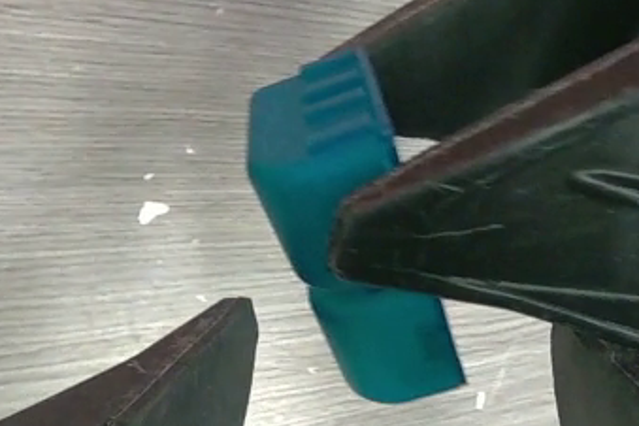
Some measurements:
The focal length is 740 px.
Relative to the jaws, the side-to-side position of the teal two-cell container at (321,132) is 1.1 cm to the left.
